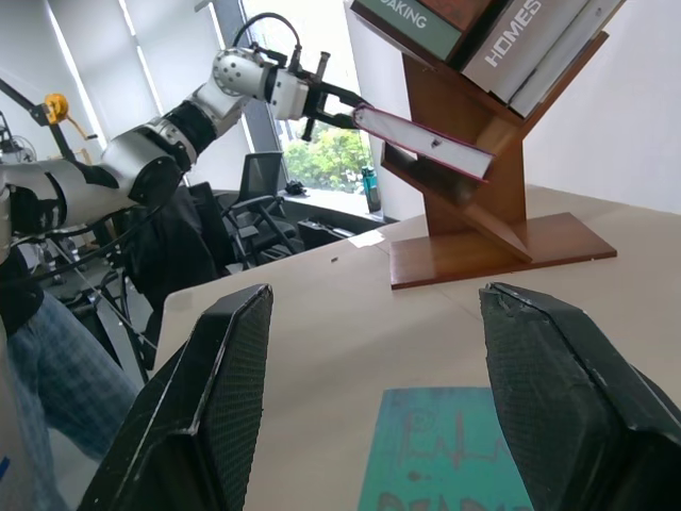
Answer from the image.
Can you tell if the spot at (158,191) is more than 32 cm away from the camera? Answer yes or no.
yes
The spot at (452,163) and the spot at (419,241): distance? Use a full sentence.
From the spot at (452,163) to the spot at (419,241) it is 25.7 cm.
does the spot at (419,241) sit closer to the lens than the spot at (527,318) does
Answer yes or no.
no
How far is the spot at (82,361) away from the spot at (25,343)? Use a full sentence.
Measured in 3D, the distance from the spot at (82,361) to the spot at (25,343) is 12.0 cm.
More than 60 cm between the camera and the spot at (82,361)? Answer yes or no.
yes
